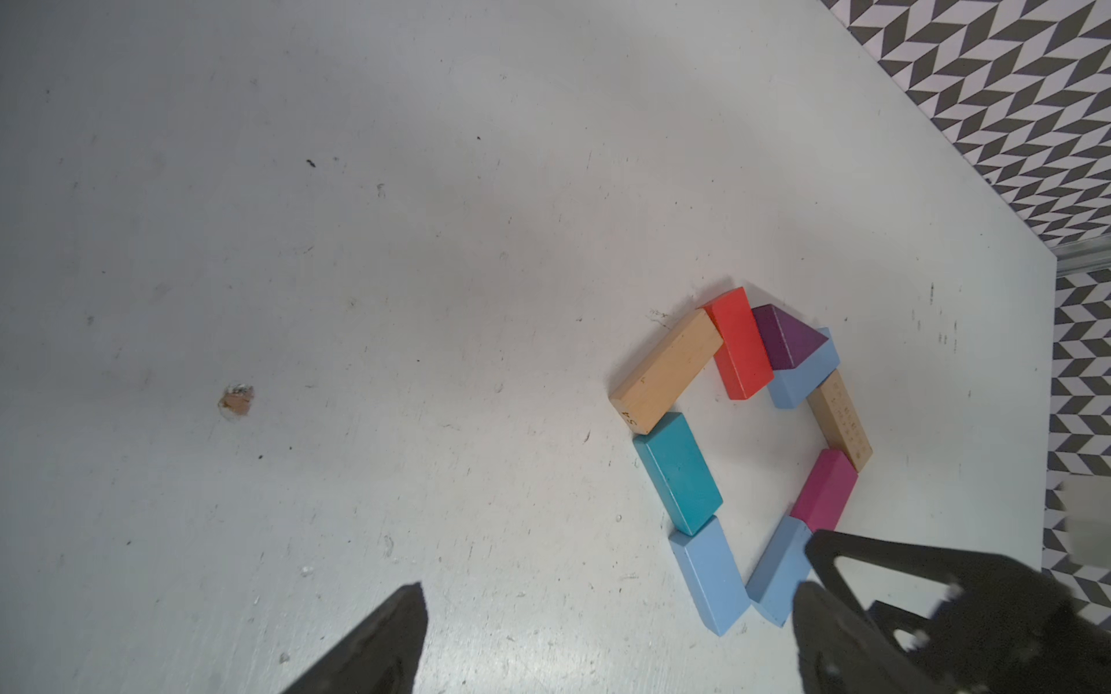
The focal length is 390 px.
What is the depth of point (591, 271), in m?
0.218
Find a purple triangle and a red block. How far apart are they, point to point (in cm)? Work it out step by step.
Purple triangle: at (793, 340), depth ≈ 24.8 cm
Red block: at (742, 357), depth ≈ 24.6 cm
Difference in the image plane ≈ 3.4 cm
Depth difference = 24.8 - 24.6 = 0.2 cm
Straight-line distance = sqrt(difference in the image plane^2 + depth difference^2) = sqrt(3.4^2 + 0.2^2) = 3.4 cm
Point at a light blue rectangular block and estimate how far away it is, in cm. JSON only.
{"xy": [796, 381], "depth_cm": 26.7}
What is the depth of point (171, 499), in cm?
13.6
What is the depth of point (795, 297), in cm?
30.1
